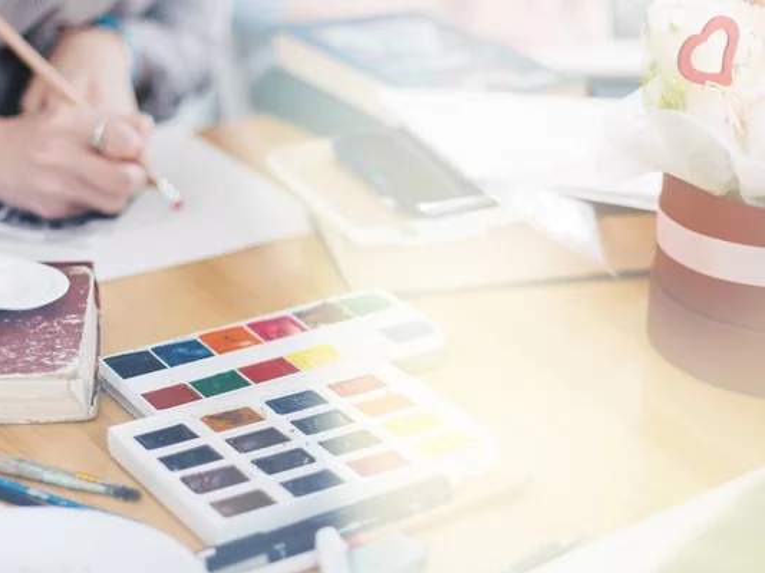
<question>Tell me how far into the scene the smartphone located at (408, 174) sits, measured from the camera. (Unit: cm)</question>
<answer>About 115.4cm</answer>
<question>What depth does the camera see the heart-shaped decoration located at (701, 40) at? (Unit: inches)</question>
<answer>About 35.9in</answer>
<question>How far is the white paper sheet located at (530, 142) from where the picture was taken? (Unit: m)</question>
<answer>About 1.154m</answer>
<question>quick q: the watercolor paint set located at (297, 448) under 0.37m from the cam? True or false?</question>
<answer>False</answer>
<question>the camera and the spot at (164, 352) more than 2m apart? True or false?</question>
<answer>False</answer>
